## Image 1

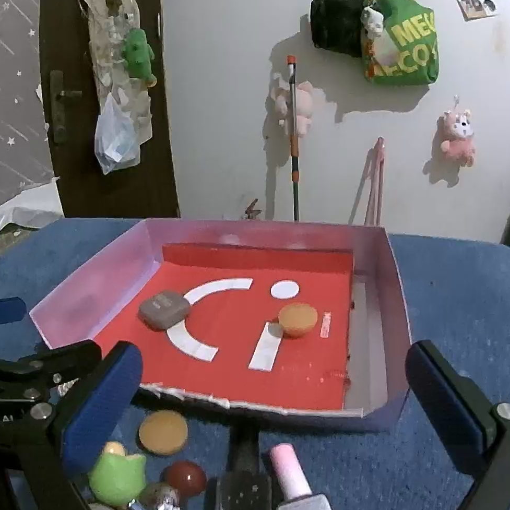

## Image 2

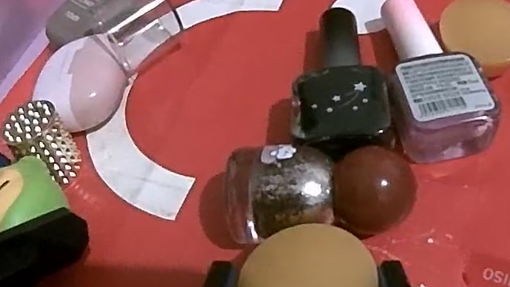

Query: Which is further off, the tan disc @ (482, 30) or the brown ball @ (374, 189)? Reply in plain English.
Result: For the tan disc @ (482, 30) versus the brown ball @ (374, 189), the deeper object is the tan disc.
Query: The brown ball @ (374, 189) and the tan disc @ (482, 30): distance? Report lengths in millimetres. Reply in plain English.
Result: Taking depth into account, the brown ball @ (374, 189) and the tan disc @ (482, 30) are 88 mm apart.
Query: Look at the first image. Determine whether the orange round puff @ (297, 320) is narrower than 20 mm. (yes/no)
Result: No
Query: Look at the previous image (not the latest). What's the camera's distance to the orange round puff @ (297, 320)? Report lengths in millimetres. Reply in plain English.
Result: The distance from the camera to the orange round puff @ (297, 320) is 299 mm.
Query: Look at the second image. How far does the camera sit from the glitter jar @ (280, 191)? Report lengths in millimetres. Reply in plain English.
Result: Seen from the camera, the glitter jar @ (280, 191) lies at a depth of 132 mm.
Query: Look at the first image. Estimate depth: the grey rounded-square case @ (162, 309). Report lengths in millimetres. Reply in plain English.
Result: The distance from the camera to the grey rounded-square case @ (162, 309) is 317 mm.
